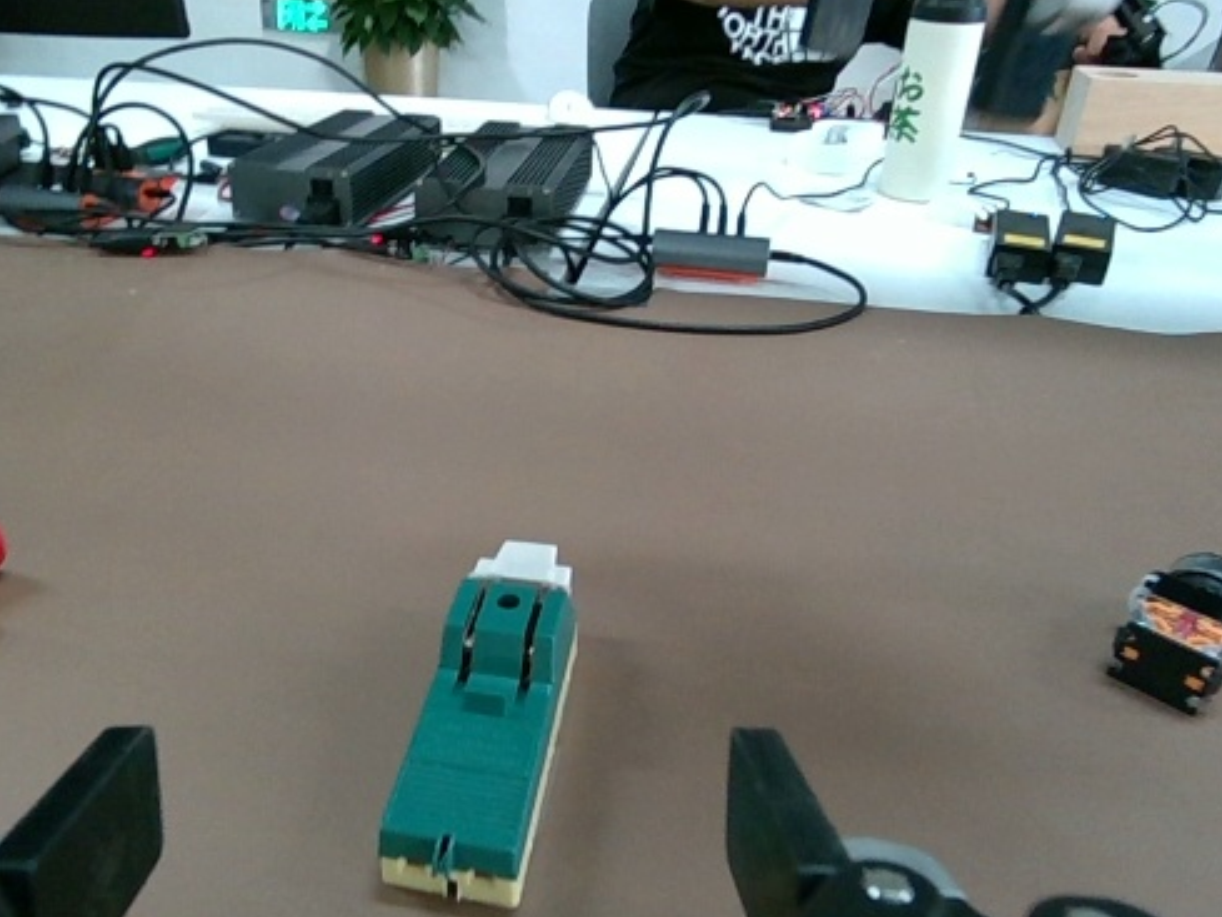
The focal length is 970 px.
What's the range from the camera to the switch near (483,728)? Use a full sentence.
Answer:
In this image, the depth of the switch near (483,728) is roughly 321 mm.
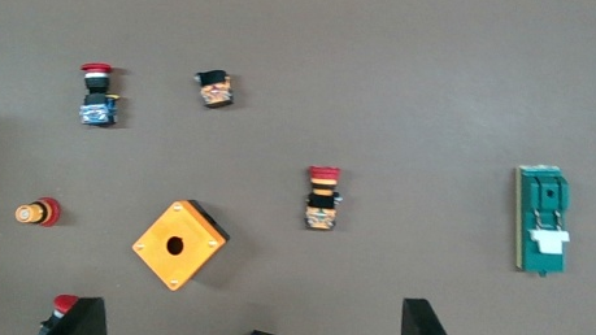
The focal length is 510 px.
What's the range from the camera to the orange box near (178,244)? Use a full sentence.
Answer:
In this image, the depth of the orange box near (178,244) is roughly 587 mm.
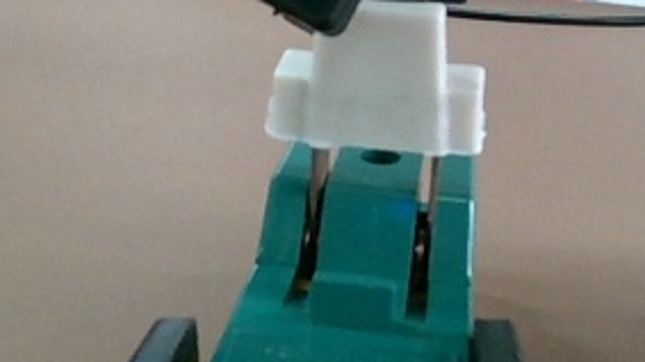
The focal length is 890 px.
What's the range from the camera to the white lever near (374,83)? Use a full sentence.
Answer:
In this image, the depth of the white lever near (374,83) is roughly 172 mm.
